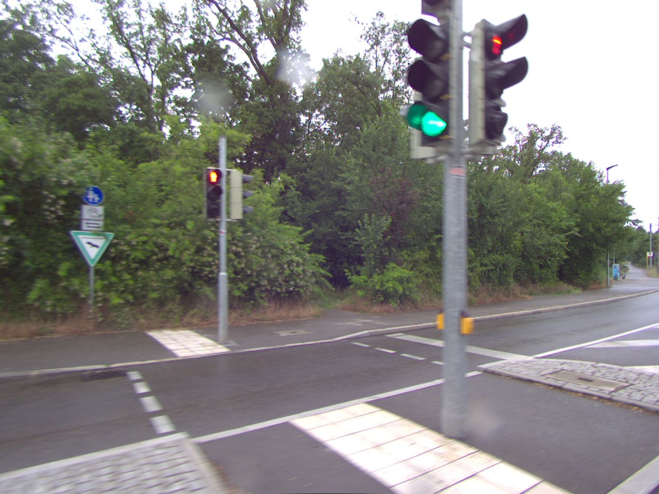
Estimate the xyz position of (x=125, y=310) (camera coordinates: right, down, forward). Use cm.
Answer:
(-471, 141, 937)

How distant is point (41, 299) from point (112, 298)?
4.79ft

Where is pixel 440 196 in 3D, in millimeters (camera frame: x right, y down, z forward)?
(912, -394, 3319)

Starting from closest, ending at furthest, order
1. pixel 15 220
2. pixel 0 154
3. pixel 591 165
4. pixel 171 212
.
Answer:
1. pixel 0 154
2. pixel 15 220
3. pixel 171 212
4. pixel 591 165

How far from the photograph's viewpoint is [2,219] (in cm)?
754

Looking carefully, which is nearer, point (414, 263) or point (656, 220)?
point (414, 263)

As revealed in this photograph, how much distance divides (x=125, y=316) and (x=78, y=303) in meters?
1.01

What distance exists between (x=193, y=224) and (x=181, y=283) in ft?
5.25

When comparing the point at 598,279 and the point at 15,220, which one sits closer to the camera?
the point at 15,220

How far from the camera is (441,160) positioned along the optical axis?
10.9 ft

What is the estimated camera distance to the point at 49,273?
357 inches

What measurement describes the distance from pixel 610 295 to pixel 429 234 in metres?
10.00

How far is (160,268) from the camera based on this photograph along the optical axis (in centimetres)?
967

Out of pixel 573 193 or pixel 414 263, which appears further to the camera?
pixel 573 193

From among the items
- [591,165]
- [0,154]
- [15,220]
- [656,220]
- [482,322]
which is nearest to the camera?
[0,154]

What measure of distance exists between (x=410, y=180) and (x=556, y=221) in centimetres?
1576

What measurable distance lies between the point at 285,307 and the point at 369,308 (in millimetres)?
2790

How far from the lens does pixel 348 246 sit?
21.2m

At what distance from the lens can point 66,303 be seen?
8922mm

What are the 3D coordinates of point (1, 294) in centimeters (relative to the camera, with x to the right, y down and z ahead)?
(-684, 96, 849)

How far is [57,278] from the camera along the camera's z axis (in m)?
9.09

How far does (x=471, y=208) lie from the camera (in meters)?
14.8

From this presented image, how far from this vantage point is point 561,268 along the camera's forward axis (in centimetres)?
2877
